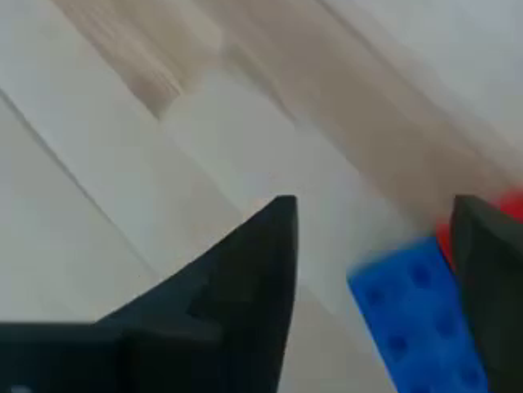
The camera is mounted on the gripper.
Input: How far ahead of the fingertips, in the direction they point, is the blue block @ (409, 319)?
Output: 0.037 m.
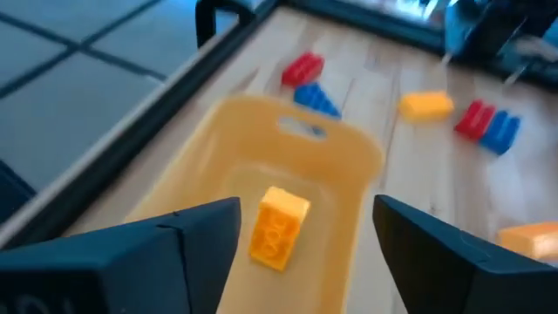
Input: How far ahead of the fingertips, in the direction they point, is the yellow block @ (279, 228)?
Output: 0.082 m.
